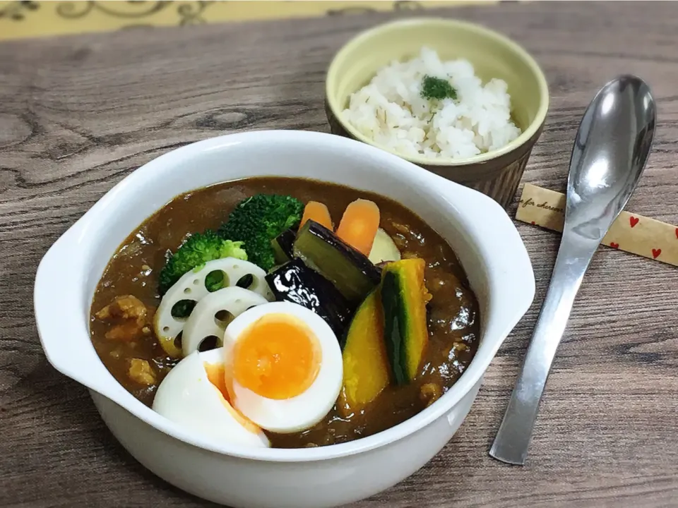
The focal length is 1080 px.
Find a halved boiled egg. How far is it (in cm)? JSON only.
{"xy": [282, 367], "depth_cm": 37.7}
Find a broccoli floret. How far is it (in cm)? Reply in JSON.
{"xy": [198, 258], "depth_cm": 40.9}
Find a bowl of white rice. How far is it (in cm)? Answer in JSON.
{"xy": [442, 100], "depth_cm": 52.7}
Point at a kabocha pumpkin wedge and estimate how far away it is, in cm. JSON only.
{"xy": [364, 357], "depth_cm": 39.2}
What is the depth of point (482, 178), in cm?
48.6
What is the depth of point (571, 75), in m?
0.614
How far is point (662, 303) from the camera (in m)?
0.478
